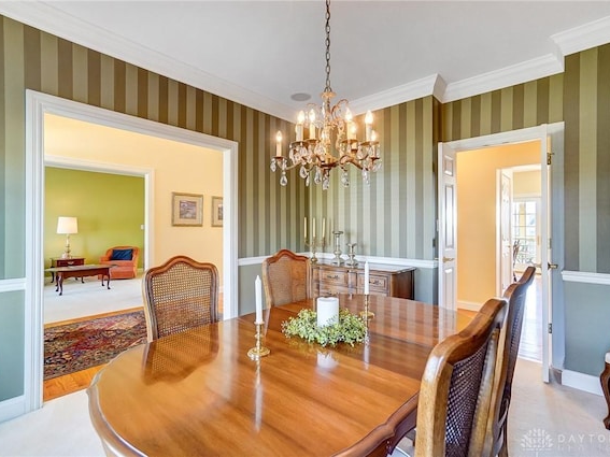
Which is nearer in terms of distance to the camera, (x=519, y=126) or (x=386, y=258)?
(x=519, y=126)

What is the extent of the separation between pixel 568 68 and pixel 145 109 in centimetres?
360

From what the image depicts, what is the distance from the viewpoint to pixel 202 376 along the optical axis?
1133 mm

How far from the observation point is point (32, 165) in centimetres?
217

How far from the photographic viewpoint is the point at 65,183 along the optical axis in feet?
25.0

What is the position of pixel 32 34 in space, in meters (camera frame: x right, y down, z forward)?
(-1.89, -1.34, 2.16)

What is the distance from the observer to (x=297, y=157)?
1945 mm

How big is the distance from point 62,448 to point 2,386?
68 cm

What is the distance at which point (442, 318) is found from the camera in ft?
6.15

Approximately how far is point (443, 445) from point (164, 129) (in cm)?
303

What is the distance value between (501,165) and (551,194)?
7.09ft

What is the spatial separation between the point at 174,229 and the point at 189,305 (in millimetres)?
4885

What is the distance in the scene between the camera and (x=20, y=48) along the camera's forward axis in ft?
6.94

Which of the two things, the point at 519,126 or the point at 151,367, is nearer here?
the point at 151,367

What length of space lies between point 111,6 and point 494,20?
2.72 meters

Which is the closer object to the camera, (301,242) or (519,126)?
(519,126)

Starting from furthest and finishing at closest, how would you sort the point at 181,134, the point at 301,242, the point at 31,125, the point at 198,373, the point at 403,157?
1. the point at 301,242
2. the point at 403,157
3. the point at 181,134
4. the point at 31,125
5. the point at 198,373

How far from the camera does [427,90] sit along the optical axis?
331 cm

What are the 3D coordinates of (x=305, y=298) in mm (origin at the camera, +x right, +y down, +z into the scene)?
(-4, 559, 2558)

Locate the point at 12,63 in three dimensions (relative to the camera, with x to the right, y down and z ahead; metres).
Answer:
(-1.96, -1.10, 2.08)

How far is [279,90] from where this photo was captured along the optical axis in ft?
11.5

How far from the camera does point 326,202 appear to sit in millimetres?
4288

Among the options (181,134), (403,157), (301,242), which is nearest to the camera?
(181,134)
